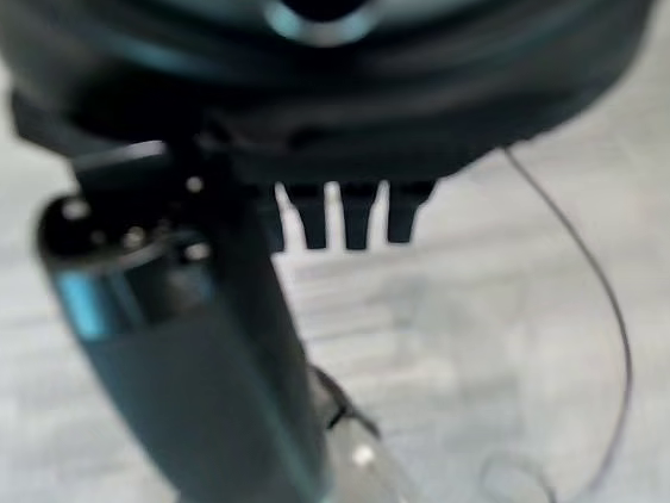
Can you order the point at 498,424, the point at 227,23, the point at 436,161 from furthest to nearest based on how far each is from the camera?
the point at 498,424 → the point at 436,161 → the point at 227,23

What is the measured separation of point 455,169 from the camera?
0.233 ft

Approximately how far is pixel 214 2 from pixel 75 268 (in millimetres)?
34

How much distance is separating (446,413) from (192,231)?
634mm

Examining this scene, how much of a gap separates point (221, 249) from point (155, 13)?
0.03m

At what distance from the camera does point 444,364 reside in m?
0.60

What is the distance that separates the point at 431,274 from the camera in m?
0.62

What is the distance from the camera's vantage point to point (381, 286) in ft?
2.04

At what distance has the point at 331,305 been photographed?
61.7 centimetres

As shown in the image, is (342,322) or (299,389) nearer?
(299,389)

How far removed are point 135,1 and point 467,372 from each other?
64.9cm

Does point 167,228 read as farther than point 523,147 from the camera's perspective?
No

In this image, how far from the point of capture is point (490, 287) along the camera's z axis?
2.042ft

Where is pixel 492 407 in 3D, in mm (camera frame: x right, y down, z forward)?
(261, 257, 585)

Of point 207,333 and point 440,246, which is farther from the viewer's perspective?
point 440,246

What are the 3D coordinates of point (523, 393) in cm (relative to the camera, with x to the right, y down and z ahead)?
(31.5, 23.8, 58.9)

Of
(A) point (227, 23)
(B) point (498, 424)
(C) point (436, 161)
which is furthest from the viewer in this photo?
(B) point (498, 424)

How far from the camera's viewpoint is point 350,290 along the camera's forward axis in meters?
0.62

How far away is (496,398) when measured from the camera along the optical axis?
58.7cm

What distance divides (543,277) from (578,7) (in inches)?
26.81

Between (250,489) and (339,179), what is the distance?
0.184 ft

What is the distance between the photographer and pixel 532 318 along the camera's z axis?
2.013 ft

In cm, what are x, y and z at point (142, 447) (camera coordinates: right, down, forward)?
(-2.9, 3.0, 5.6)
